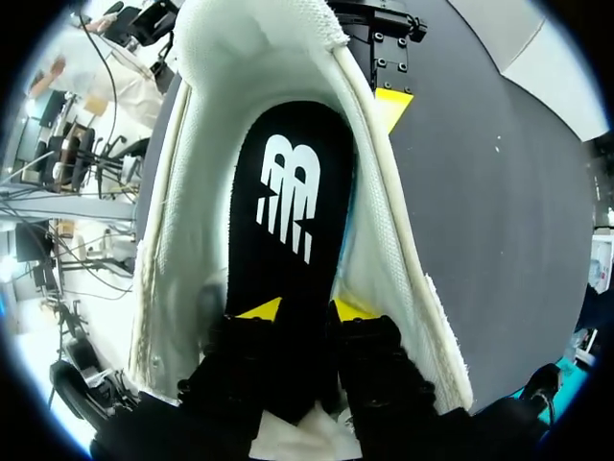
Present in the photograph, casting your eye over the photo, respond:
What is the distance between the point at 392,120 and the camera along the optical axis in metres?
0.08

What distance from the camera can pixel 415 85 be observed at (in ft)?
0.39

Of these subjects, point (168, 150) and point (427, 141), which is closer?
point (168, 150)

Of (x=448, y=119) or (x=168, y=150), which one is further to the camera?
(x=448, y=119)

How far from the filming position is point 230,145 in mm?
97

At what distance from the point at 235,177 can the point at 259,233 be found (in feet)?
0.12

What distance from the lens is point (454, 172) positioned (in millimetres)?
114

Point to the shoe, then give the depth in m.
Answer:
(393,250), 0.068 m

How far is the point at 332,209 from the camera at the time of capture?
0.339ft

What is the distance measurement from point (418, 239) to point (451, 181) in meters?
0.05

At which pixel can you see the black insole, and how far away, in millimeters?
(289, 192), 105 millimeters

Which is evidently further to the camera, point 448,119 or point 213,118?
point 448,119

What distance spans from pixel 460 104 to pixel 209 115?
0.18 meters

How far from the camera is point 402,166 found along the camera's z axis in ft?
0.40

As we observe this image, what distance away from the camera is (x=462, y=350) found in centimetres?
10.7

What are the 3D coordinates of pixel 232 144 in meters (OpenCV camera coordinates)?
(-0.041, -0.044, 0.098)

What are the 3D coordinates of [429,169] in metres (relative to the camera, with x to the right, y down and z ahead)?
(0.082, -0.039, 0.117)

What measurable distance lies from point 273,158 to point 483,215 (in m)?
0.15

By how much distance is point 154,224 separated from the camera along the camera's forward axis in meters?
0.06
